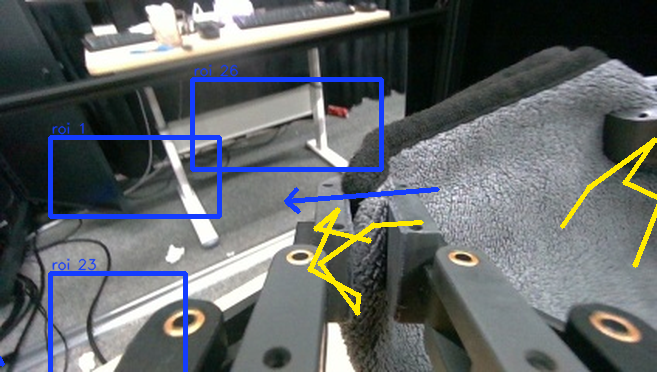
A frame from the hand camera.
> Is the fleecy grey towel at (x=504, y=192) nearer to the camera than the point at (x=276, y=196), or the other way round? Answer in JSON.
{"answer": "fleecy grey towel at (x=504, y=192)"}
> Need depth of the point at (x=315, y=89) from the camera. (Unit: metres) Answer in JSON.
{"answer_m": 1.626}
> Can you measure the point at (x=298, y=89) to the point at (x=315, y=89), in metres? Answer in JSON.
{"answer_m": 0.094}
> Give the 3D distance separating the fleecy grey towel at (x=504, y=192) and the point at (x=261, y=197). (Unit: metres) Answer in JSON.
{"answer_m": 1.485}
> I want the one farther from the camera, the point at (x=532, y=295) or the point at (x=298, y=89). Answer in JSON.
{"answer": "point at (x=298, y=89)"}
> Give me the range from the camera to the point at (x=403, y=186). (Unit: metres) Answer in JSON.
{"answer_m": 0.099}
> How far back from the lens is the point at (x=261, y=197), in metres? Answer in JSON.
{"answer_m": 1.558}
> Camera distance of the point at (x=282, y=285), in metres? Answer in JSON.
{"answer_m": 0.061}
